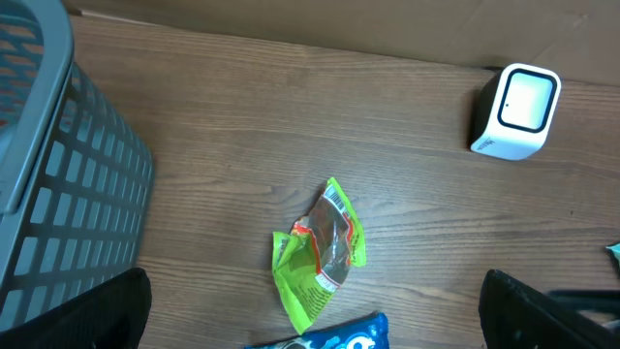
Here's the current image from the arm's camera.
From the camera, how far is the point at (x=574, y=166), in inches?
20.3 in or so.
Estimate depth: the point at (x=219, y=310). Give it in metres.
0.436 m or so.
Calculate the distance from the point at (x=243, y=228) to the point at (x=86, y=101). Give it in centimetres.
It comes to 25.6 cm.
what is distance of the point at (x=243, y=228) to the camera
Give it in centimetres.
Close to 46.5 cm.
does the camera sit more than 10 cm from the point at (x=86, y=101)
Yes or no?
yes
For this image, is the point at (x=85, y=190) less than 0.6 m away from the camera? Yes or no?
yes
